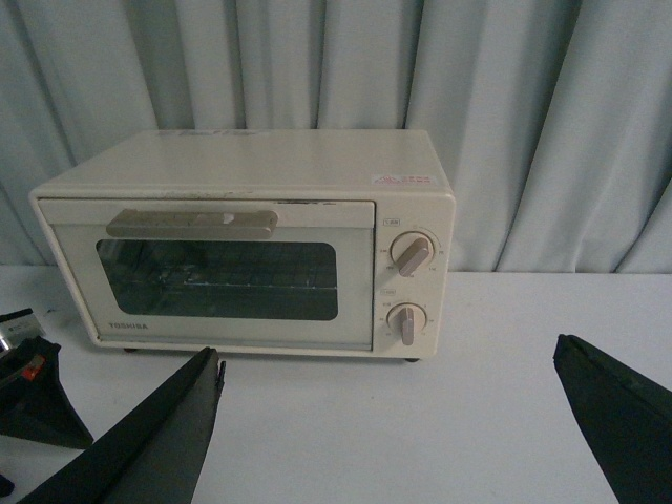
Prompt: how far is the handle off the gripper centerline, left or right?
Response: Left 12.2 cm.

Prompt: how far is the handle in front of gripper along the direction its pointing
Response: 22.2 cm.

